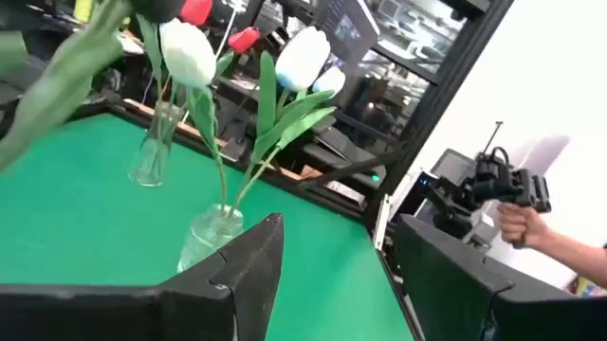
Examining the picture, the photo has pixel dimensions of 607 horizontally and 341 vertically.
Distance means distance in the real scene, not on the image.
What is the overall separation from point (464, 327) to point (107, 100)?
837 mm

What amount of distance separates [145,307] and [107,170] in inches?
21.73

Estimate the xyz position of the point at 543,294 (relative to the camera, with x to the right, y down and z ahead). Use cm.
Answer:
(4.0, 2.0, 5.2)

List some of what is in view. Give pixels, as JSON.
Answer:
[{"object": "white tulips", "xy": [303, 57]}]

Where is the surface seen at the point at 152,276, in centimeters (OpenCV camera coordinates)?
(-18.3, 12.2, 36.3)

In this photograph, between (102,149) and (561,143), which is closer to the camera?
(102,149)

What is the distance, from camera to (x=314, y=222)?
2.301 feet

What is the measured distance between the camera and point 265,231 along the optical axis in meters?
0.086

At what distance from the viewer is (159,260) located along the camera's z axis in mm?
389

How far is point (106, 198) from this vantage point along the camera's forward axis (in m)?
0.440

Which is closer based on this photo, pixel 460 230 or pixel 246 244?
pixel 246 244

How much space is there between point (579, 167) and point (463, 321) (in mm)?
2064

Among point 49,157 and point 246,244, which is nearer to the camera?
point 246,244

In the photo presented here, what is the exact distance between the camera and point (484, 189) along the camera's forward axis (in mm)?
756

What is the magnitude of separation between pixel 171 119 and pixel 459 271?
0.511 m

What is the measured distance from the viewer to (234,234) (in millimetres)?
377

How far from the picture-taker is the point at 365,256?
671 millimetres

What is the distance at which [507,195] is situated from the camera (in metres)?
0.698
